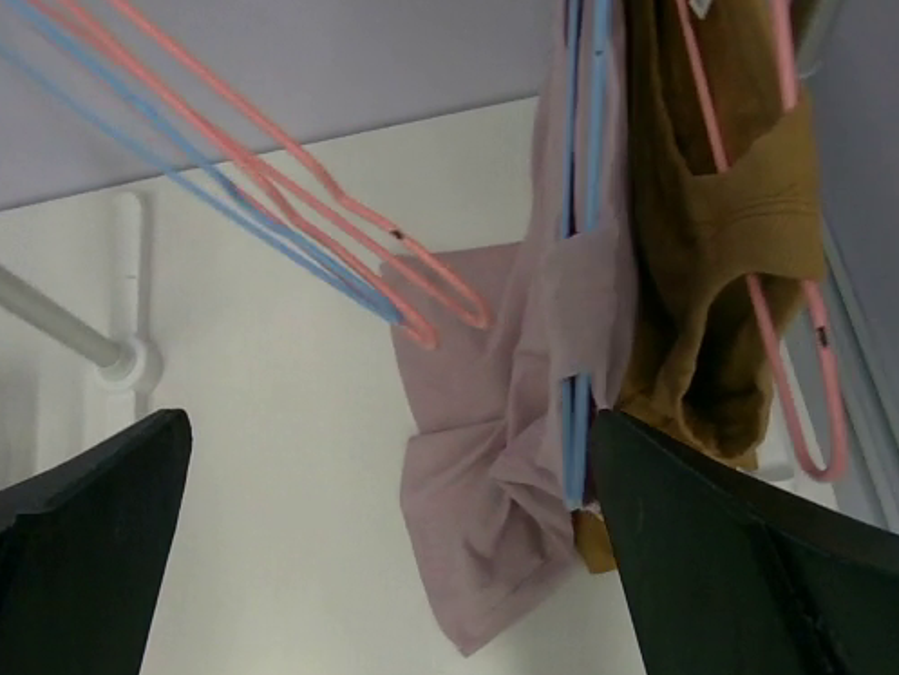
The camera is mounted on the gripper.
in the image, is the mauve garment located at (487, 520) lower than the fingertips yes
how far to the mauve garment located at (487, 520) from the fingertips 402 millimetres
